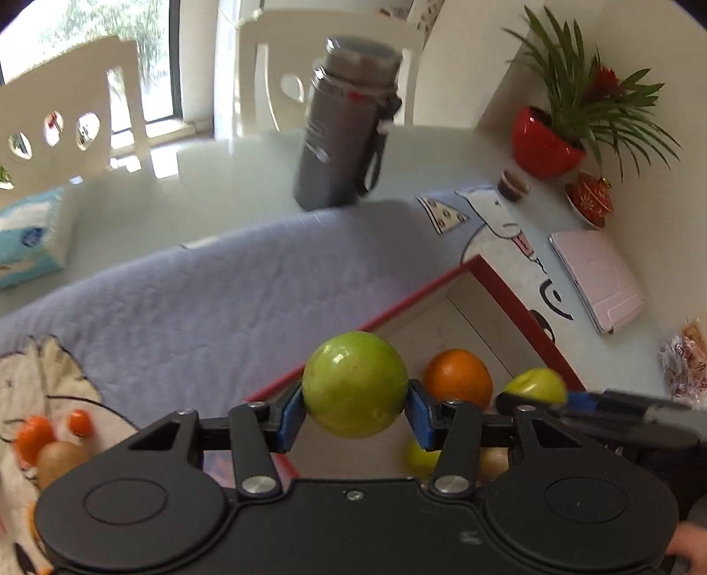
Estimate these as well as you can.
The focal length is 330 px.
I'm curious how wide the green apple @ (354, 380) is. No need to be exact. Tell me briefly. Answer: Roughly 4 cm.
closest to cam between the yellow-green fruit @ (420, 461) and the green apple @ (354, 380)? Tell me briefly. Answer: The green apple.
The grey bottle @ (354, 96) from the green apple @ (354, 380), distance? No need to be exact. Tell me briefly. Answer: Looks like 23 cm.
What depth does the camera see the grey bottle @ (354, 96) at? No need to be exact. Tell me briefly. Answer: I'd estimate 23 cm.
